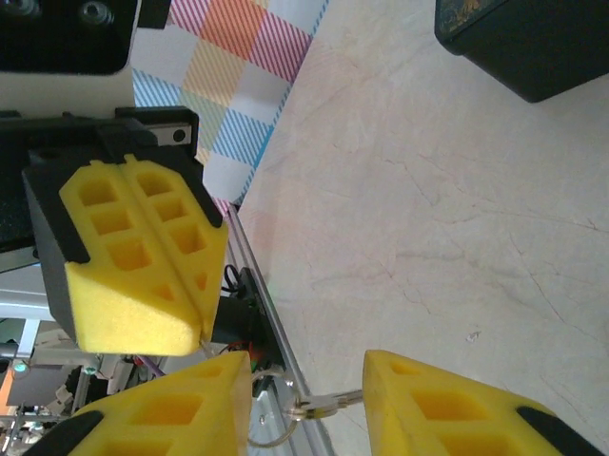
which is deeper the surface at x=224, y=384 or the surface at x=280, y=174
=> the surface at x=280, y=174
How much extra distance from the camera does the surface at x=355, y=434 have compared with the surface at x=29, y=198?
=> 0.192m
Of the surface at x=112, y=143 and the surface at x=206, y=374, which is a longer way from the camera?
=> the surface at x=112, y=143
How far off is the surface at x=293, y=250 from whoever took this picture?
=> 0.478m
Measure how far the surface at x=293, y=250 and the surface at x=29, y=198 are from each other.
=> 0.377m
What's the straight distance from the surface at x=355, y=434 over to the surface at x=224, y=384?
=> 0.272m
